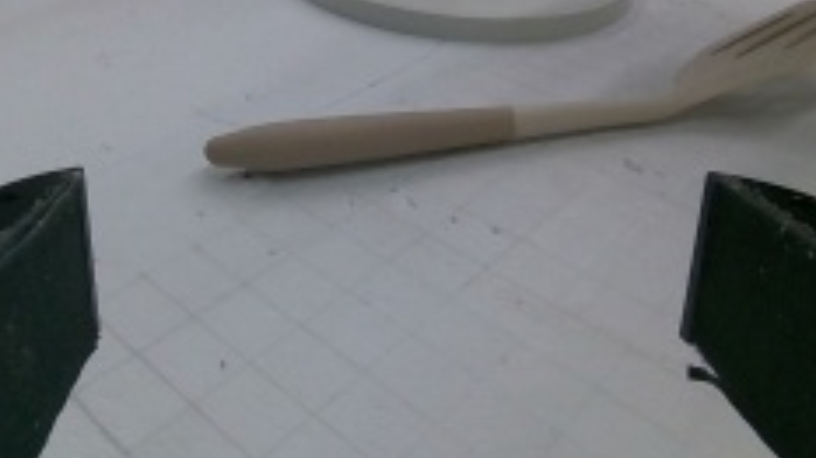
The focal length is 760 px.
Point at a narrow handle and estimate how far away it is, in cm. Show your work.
Location: (334, 141)
Edges: (208, 154), (511, 121)
Size in the image = √((511 - 208)² + (154 - 121)²) = 305 px
Physical size ≈ 11.7 cm
Distance from the camera = focal length · physical size / size in the image = 760 · 11.7 / 305 = 29.2 cm
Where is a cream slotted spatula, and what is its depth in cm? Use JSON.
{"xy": [803, 36], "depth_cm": 32.9}
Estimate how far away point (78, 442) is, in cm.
18.4
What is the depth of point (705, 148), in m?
0.303
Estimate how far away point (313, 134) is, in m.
0.273
